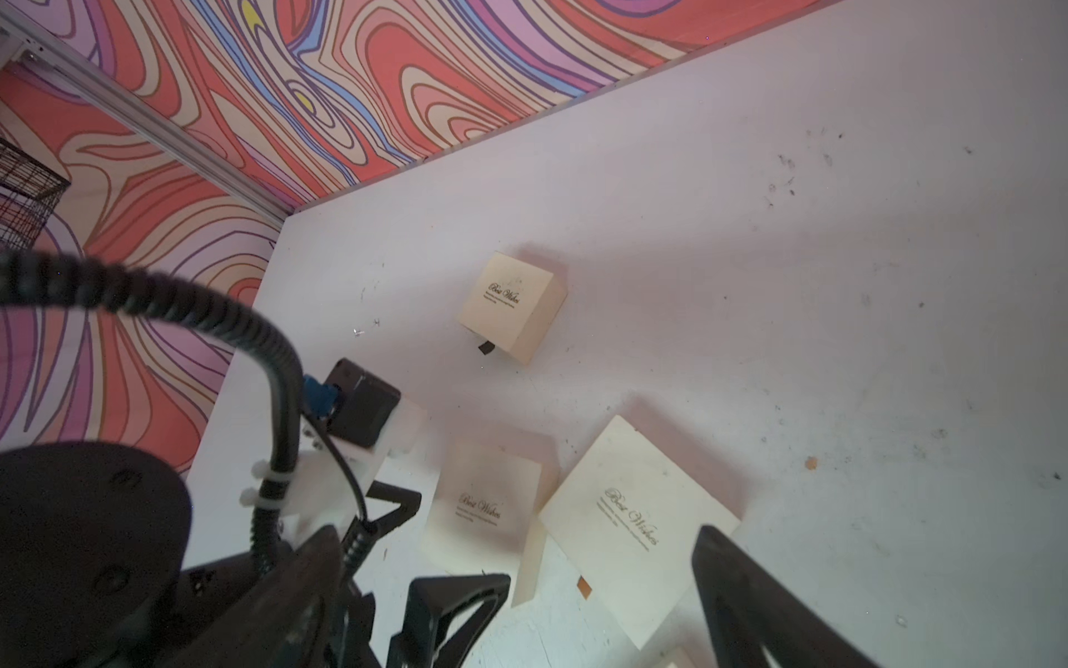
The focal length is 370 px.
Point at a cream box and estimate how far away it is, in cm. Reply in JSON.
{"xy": [484, 534], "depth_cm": 29.5}
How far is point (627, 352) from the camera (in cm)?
32.0
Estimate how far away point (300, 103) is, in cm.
56.9
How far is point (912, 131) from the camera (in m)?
0.277
